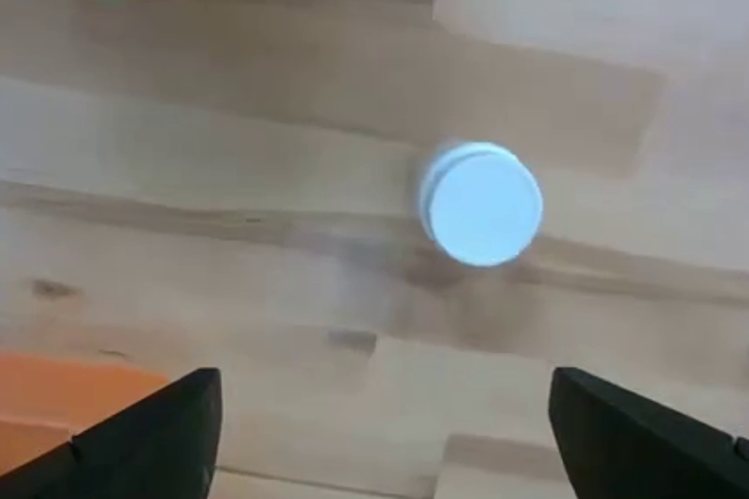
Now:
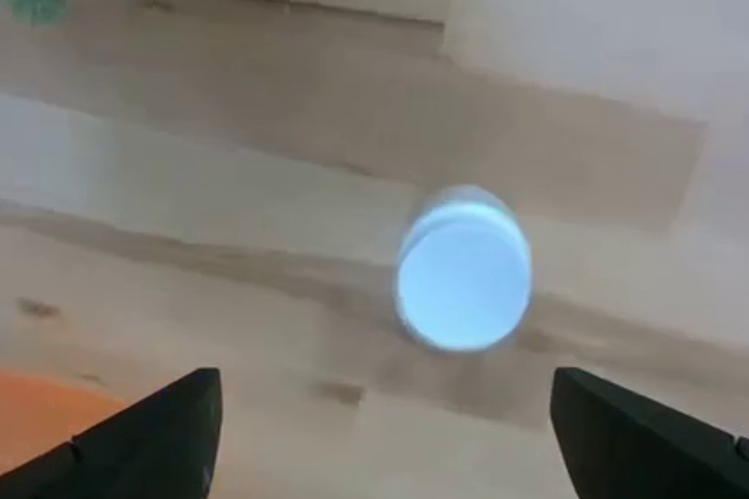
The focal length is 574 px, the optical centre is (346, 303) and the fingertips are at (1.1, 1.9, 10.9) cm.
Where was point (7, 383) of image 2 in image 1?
[26, 366]
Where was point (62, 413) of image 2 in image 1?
[86, 391]
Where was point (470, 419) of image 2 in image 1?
[476, 354]
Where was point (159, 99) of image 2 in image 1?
[166, 76]
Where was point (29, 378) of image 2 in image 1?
[45, 361]
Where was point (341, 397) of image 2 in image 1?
[354, 345]
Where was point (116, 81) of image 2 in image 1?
[124, 61]
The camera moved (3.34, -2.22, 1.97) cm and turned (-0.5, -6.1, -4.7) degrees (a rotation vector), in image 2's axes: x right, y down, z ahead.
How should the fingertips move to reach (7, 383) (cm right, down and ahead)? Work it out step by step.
Match in image 1: (26, 366)
Lens distortion: small
Corrected for the turn = (26, 366) rotated by (0.5, 6.1, 4.7) degrees = (98, 335)
Disparity in x = 98 - 7 = 91 px
Pixels from centre = 98 - 346 = -248 px
Depth = (focal length * move right - pixels from centre * move ahead) / disparity = (574 * 3.34 - (-248) * 1.97) / 91 = (1917.16 - (-488.56)) / 91 = 2405.72 / 91 = 26.4 cm
Right of the camera ≈ -15.7 cm
Down from the camera ≈ 3.8 cm
From the fingertips = (right, down, depth) - fingertips = (-15.7, 3.8, 26.4) - (1.1, 1.9, 10.9) = (-16.8, 1.9, 15.5) cm
Between the fingers? no
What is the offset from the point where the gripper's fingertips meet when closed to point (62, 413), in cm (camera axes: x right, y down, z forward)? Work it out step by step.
Match in image 1: (86, 391)
Lens distortion: small
Corrected for the turn = (86, 391) rotated by (0.5, 6.1, 4.7) degrees = (151, 364)
Disparity in x = 151 - 62 = 89 px
Pixels from centre = 151 - 346 = -195 px
Depth = (focal length * move right - pixels from centre * move ahead) / disparity = (574 * 3.34 - (-195) * 1.97) / 89 = (1917.16 - (-384.15)) / 89 = 2301.31 / 89 = 25.9 cm
Right of the camera = (x - centre x) * depth / focal length = (62 - 346) * 25.9 / 574 = -12.8 cm
Down from the camera = (y - centre y) * depth / focal length = (413 - 303) * 25.9 / 574 = 5.0 cm
From the fingertips = (right, down, depth) - fingertips = (-12.8, 5.0, 25.9) - (1.1, 1.9, 10.9) = (-13.9, 3.1, 15.0) cm
Between the fingers? no
